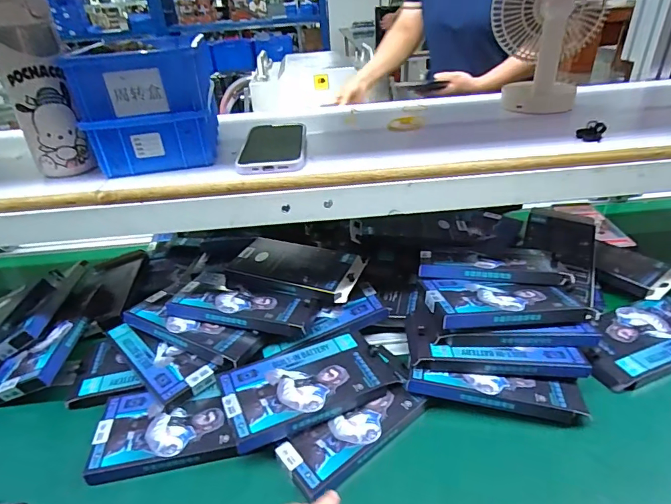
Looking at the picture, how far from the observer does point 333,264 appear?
0.595m

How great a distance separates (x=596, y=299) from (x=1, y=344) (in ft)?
2.555

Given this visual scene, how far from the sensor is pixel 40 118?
445mm

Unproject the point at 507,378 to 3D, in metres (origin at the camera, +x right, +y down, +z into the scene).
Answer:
(0.186, 0.137, 0.460)

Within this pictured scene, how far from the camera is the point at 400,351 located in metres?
0.536

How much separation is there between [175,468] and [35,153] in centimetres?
36.3

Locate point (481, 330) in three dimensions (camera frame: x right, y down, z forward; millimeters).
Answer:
(161, 87, 469)

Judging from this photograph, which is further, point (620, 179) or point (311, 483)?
point (620, 179)

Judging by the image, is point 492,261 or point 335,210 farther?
point 492,261

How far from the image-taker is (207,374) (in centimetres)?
48.6

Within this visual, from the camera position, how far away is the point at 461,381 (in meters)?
0.455

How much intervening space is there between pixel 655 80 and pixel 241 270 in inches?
29.60

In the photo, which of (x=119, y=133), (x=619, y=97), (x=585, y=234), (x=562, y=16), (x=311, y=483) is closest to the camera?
(x=311, y=483)

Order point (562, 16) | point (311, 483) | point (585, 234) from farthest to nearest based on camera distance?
point (585, 234) > point (562, 16) > point (311, 483)

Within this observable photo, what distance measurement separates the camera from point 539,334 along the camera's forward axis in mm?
471

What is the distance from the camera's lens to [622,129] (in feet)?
2.424

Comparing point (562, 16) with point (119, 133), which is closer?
point (119, 133)

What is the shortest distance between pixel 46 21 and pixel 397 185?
0.391 m

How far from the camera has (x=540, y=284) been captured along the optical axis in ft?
1.717

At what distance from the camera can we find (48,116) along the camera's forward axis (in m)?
0.449

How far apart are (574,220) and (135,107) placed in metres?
0.624

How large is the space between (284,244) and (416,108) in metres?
0.292

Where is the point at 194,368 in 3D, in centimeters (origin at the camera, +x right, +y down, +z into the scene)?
(-16.5, 13.7, 49.8)
